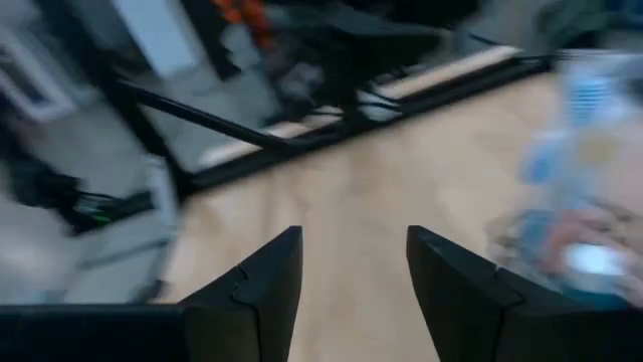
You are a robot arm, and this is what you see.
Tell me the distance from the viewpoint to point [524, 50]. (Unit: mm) 600
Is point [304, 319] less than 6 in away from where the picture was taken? no
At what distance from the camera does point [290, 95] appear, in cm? 21.8
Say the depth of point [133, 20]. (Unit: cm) 420.4
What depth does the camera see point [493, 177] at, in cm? 41.2
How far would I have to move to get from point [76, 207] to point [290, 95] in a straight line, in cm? 63.9
